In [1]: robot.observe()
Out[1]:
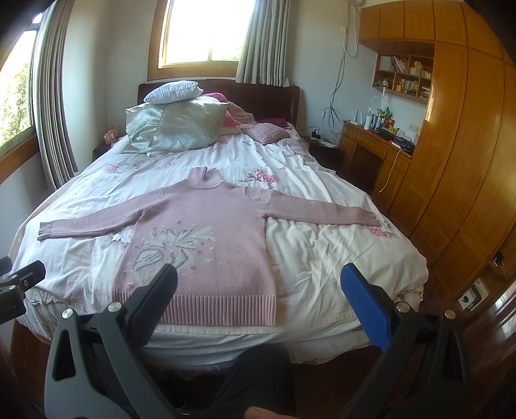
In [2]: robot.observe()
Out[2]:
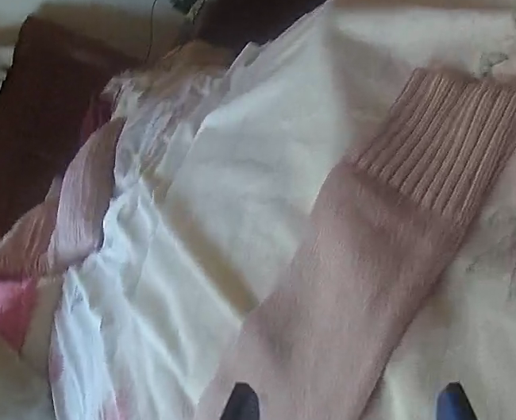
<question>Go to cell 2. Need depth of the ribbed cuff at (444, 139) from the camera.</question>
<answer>24 cm</answer>
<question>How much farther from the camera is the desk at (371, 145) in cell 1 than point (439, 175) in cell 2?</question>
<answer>164 cm</answer>
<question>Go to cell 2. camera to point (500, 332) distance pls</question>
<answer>18 cm</answer>
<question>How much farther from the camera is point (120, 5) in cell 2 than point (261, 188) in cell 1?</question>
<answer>100 cm</answer>
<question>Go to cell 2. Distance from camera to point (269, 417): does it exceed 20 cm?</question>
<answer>yes</answer>
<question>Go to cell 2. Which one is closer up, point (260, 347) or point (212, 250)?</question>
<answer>point (260, 347)</answer>
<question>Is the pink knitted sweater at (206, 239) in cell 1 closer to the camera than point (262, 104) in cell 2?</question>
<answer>no</answer>
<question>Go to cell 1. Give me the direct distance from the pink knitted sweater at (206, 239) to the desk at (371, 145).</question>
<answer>209 cm</answer>
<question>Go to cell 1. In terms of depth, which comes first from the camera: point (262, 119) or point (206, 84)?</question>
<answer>point (206, 84)</answer>
